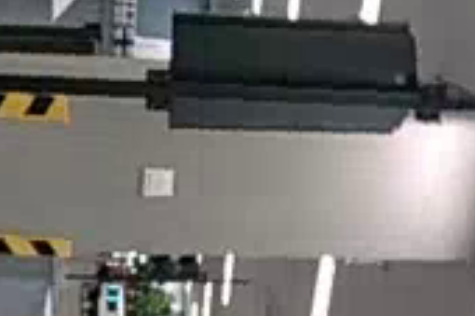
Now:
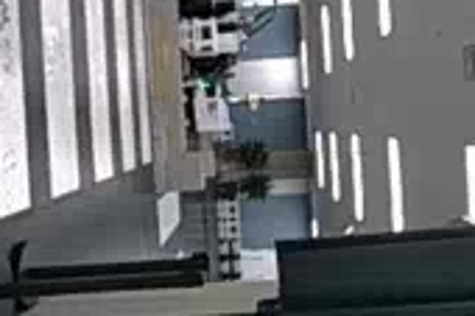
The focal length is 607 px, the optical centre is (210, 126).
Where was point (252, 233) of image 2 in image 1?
[149, 21]
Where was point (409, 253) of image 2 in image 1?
[302, 39]
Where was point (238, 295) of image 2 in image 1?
[128, 67]
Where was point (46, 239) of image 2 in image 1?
out of view
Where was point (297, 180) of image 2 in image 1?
out of view
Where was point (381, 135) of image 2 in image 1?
out of view
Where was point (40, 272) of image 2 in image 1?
out of view
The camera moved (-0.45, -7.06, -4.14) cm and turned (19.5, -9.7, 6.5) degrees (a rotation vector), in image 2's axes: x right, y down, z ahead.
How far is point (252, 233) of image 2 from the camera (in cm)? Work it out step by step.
In image 1: (149, 21)
Lens distortion: small
Corrected for the turn = (149, 21) rotated by (-19.5, 9.7, -6.5) degrees = (253, 231)
Disparity in y = 231 − 233 = -2 px, too small to triangulate
Depth by eye ≈ 1321.8 cm
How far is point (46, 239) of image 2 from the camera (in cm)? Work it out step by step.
In image 1: out of view, so can't triangulate
Depth by eye ≈ 319.4 cm
